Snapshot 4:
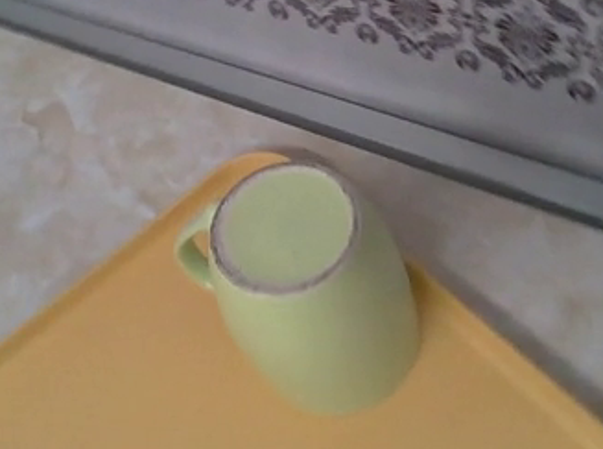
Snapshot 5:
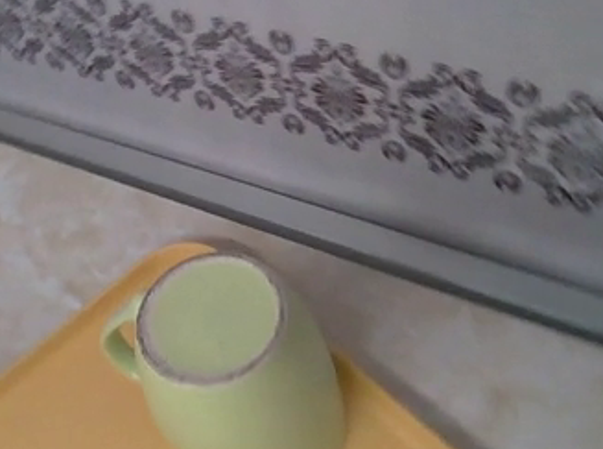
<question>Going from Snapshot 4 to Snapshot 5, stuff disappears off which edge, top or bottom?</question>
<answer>bottom</answer>
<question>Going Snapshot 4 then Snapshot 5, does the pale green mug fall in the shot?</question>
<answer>yes</answer>
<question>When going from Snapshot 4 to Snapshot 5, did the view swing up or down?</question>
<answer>up</answer>
